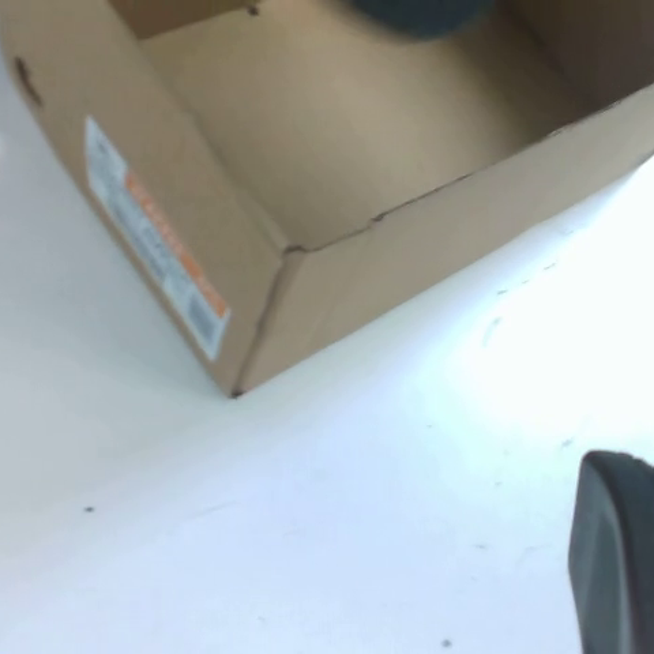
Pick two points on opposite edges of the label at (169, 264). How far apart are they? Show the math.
Actual span ≈ 10.8 cm
Opposite edges: (85, 143), (223, 340)
Span in the image = sqrt((223 - 85)^2 + (340 - 143)^2) = 241 px
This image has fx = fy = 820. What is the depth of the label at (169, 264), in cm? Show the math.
Depth = focal length * actual span / span in the image = 820 * 10.8 / 241 = 36.7 cm
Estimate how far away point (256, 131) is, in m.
0.455
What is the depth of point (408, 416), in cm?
40.3
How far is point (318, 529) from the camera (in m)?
0.367
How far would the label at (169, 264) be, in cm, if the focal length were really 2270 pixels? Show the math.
Depth = focal length * actual span / span in the image = 2270 * 10.8 / 241 = 101.7 cm
